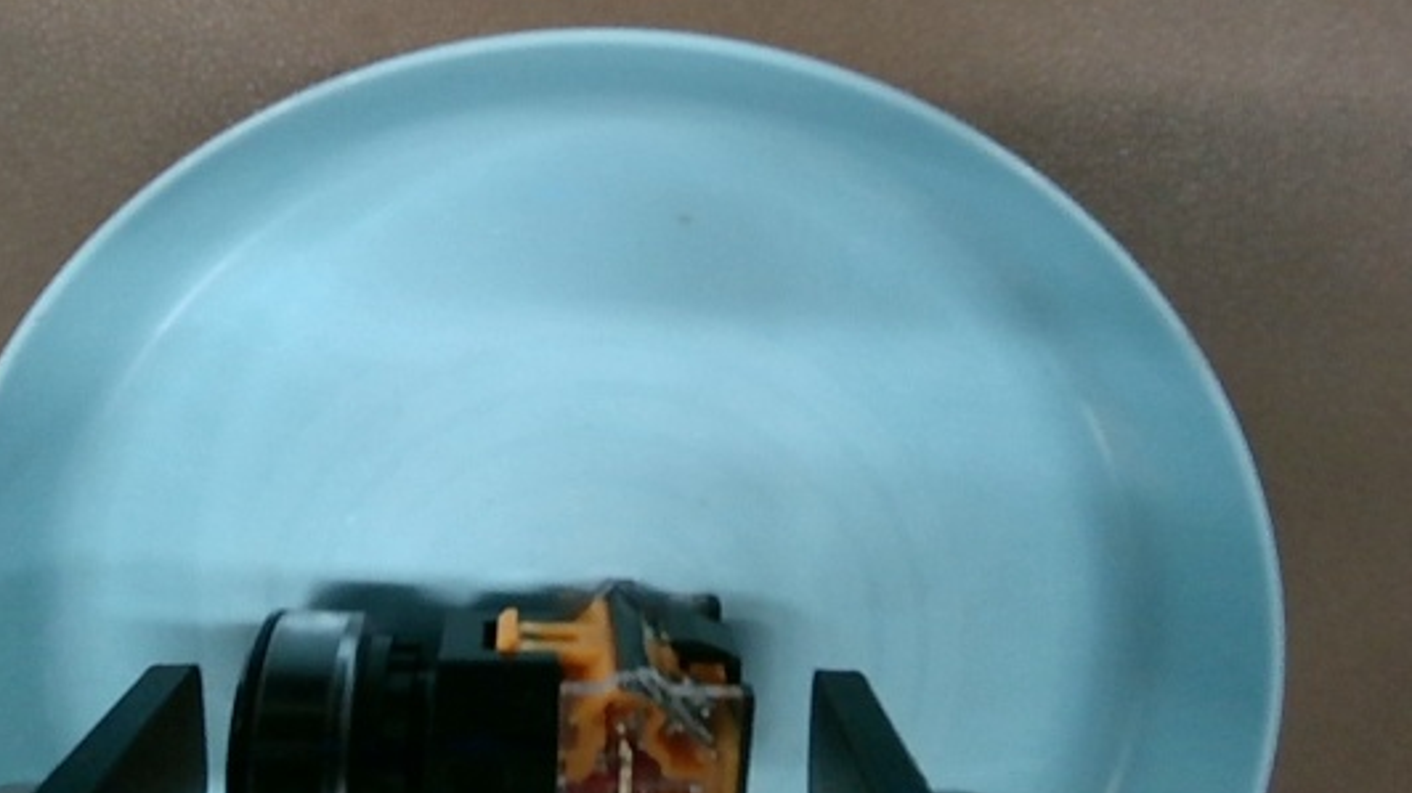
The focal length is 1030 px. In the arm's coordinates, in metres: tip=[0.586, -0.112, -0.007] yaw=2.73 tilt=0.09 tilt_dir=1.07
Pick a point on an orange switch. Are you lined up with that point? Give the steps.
Orange switch: pixel (513, 773)
Spot straight below the gripper: (506, 726)
Offset right in the picture ≈ 0.004 m
Offset up in the picture ≈ 0.011 m (as if seen from straight overhead; perspective puts the point's pixel below the landing spot)
Picture right, in the arm's axes = (cos(yaw), sin(yaw)) = (cos(2.73), sin(2.73)) = (-0.916, 0.400)
Picture up, in the arm's axes = (-sin(yaw), cos(yaw)) = (-0.400, -0.916)
Move = offset right × picture right + offset up × picture up = 0.004 × (-0.916, 0.400) + 0.011 × (-0.400, -0.916) = (-0.008, -0.008) m
Target = tip + move = (0.586, -0.112) + (-0.008, -0.008) = (0.578, -0.120) m
Length of the move = √((-0.008)² + (-0.008)²) = 0.011 m
Lined up (within 0.02 m)? 0.011 < 0.02, so yes
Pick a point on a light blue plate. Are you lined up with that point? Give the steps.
Light blue plate: pixel (617, 301)
Spot straight below the gripper: (506, 726)
Offset right in the picture ≈ 0.018 m
Offset up in the picture ≈ 0.070 m
Picture right, in the arm's axes = (cos(yaw), sin(yaw)) = (cos(2.73), sin(2.73)) = (-0.916, 0.400)
Picture up, in the arm's axes = (-sin(yaw), cos(yaw)) = (-0.400, -0.916)
Move = offset right × picture right + offset up × picture up = 0.018 × (-0.916, 0.400) + 0.070 × (-0.400, -0.916) = (-0.044, -0.057) m
Target = tip + move = (0.586, -0.112) + (-0.044, -0.057) = (0.542, -0.169) m
Length of the move = √((-0.044)² + (-0.057)²) = 0.072 m
Lined up (within 0.02 m)? 0.072 ≥ 0.02, so no
